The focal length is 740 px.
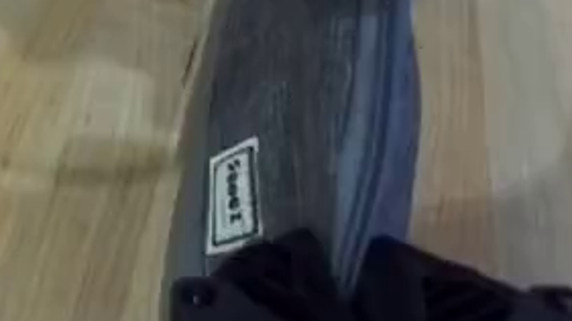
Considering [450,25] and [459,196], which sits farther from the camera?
[450,25]

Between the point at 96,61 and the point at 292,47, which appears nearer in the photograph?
the point at 292,47

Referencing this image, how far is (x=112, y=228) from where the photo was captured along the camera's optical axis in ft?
0.872

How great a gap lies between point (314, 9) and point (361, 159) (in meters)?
0.054

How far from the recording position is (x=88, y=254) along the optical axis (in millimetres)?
256

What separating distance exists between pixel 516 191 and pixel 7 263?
0.698 ft

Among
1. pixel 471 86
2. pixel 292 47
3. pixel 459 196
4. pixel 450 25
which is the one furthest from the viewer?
pixel 450 25

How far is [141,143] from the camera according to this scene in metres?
0.292

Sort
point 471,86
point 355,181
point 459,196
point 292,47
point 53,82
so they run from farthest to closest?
point 471,86 > point 459,196 > point 53,82 > point 292,47 > point 355,181

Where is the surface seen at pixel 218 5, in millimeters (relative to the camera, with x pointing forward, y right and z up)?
(353, -32, 73)

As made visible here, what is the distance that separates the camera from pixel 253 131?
9.03 inches

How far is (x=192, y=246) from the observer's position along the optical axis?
242mm

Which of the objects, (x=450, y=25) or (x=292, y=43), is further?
(x=450, y=25)

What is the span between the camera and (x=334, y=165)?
0.672 feet

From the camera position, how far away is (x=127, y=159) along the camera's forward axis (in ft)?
0.937

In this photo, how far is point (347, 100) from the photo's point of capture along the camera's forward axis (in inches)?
8.26

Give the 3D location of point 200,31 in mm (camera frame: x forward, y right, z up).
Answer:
(340, -39, 59)

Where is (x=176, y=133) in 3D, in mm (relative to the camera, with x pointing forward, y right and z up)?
(301, -45, 11)

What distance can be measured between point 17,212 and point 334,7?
13.2 centimetres

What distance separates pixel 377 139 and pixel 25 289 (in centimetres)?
12.8

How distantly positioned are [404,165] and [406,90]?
0.022 metres

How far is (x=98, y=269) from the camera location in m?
0.254

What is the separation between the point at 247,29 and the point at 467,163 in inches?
5.07
